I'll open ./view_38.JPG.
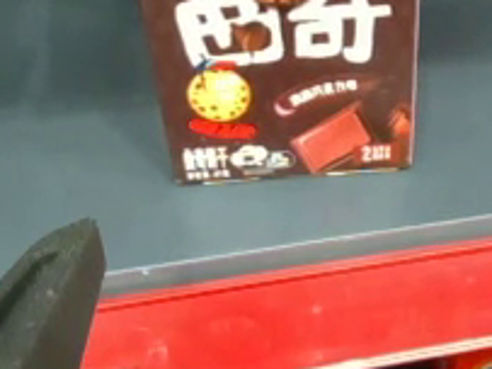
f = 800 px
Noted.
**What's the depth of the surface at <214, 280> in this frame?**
10.7 inches

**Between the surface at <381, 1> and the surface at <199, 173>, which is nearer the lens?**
the surface at <381, 1>

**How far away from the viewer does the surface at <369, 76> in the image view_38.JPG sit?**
10.9 inches

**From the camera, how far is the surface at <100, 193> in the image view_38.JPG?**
12.1 inches

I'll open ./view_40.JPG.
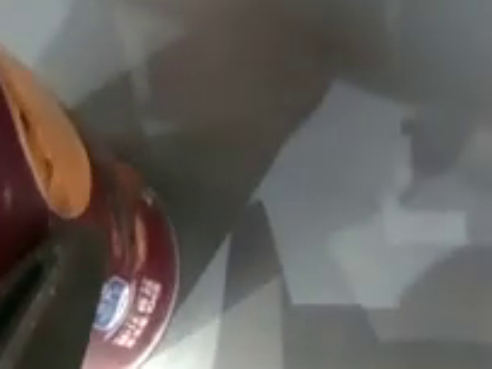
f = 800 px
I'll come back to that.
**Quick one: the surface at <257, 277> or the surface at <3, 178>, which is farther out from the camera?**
the surface at <257, 277>

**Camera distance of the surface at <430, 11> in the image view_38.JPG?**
15.9 inches

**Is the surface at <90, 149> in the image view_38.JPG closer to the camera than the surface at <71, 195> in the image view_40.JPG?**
no

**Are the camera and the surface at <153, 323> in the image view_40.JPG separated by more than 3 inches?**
yes

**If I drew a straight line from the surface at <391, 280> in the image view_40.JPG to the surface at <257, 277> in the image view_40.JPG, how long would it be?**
1.4 inches

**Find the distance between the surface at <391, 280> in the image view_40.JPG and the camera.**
8.1 inches

